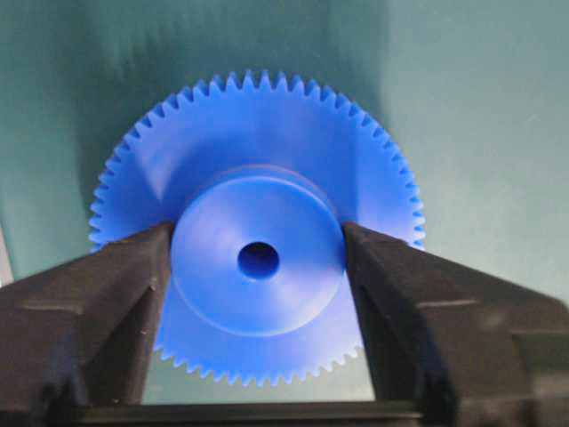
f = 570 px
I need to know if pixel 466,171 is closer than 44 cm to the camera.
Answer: Yes
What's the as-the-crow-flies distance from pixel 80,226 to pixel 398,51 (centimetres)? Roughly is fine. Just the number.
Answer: 11
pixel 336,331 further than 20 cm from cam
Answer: No
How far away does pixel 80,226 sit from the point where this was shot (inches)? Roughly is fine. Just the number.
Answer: 7
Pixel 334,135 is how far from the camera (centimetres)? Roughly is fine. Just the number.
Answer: 16
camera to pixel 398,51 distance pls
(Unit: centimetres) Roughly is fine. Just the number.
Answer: 17
